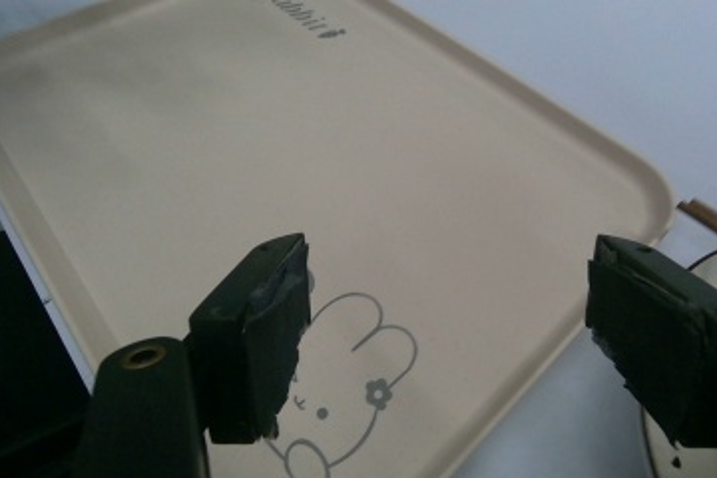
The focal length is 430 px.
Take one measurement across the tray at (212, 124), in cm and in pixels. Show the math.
Real size ≈ 31.9 cm
Edge pixels: (20, 238), (658, 238)
Size in pixels = 658 - 20 = 638 px
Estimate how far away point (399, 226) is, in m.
0.229
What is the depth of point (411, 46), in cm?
30.7
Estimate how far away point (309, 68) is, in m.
0.297
